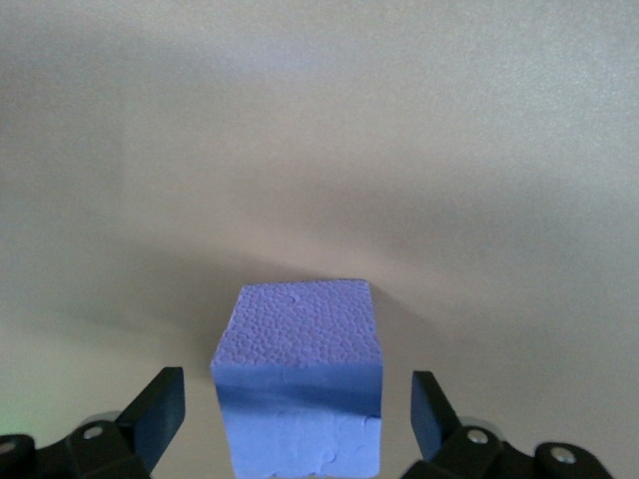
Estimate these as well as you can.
What is the two-direction offset between the gripper axis and the purple block at pixel (301, 374)? -> 0.1in to the right, then 0.8in up
i need the depth for the purple block at pixel (301, 374) -> 5.2in
